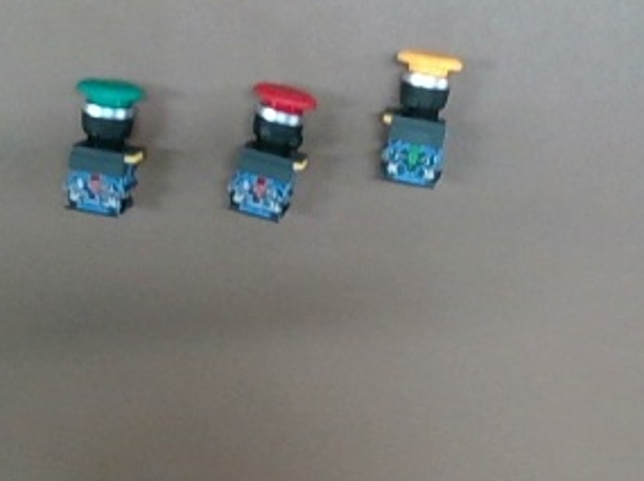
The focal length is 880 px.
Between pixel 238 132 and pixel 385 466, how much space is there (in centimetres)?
24.2

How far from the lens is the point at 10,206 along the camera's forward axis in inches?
22.74

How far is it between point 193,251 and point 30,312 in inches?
4.51

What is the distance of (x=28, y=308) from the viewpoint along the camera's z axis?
0.592 metres

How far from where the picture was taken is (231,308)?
0.578 m

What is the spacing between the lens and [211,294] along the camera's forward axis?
0.577 metres

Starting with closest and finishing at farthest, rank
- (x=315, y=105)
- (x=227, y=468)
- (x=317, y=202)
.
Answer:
(x=315, y=105)
(x=317, y=202)
(x=227, y=468)

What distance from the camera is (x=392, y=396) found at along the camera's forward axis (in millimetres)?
580

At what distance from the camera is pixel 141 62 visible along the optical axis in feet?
1.798

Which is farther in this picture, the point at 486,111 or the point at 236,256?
the point at 236,256

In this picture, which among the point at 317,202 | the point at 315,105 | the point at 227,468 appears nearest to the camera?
the point at 315,105

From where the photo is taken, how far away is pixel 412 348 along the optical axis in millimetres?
572

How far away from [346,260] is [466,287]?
0.259ft

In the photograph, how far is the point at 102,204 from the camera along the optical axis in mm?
541

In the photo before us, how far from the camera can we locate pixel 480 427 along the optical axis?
0.579 metres

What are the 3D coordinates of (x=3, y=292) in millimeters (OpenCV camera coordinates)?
(-202, 33, 591)

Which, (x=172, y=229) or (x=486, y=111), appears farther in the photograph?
(x=172, y=229)

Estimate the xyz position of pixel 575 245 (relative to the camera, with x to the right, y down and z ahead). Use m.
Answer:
(0.162, 0.003, 0.545)

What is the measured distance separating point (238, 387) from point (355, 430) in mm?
83

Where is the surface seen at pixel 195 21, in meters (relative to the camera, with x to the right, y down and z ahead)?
(-0.075, -0.132, 0.539)

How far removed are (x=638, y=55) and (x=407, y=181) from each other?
0.162 m

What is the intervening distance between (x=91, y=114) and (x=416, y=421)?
28.2cm
